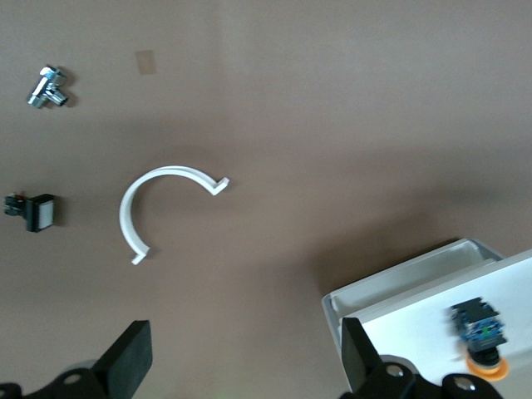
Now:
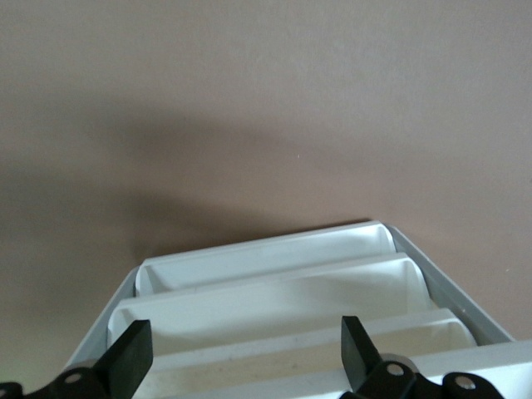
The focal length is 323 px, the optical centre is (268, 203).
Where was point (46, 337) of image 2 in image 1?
[272, 351]
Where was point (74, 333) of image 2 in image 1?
[288, 346]
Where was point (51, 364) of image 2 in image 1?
[276, 367]
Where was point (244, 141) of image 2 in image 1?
[378, 213]
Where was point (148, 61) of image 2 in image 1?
[322, 186]
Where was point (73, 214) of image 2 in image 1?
[285, 276]
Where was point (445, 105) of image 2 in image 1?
[492, 164]
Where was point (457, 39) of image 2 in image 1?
[492, 129]
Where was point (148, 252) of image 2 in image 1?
[329, 287]
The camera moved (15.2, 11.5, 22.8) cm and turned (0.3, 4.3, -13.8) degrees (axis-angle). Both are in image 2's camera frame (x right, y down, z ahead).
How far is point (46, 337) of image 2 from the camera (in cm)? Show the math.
Match in image 1: (272, 351)
Lens distortion: small
Without the rotation = (272, 351) rotated by (-0.3, -4.3, 13.8) degrees = (212, 348)
Shift in x = 212 - 46 = 166 px
Pixels from centre = 212 - 268 = -56 px
Depth = (focal length * move right - pixels from centre * move ahead) / shift = (323 * 15.2 - (-56) * 22.8) / 166 = (4909.6 - (-1276.8)) / 166 = 6186.4 / 166 = 37.3 cm
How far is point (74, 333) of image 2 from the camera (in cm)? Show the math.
Match in image 1: (288, 346)
Lens distortion: small
Without the rotation = (288, 346) rotated by (-0.3, -4.3, 13.8) degrees = (229, 346)
Shift in x = 229 - 74 = 155 px
Pixels from centre = 229 - 268 = -39 px
Depth = (focal length * move right - pixels from centre * move ahead) / shift = (323 * 15.2 - (-39) * 22.8) / 155 = (4909.6 - (-889.2)) / 155 = 5798.8 / 155 = 37.4 cm
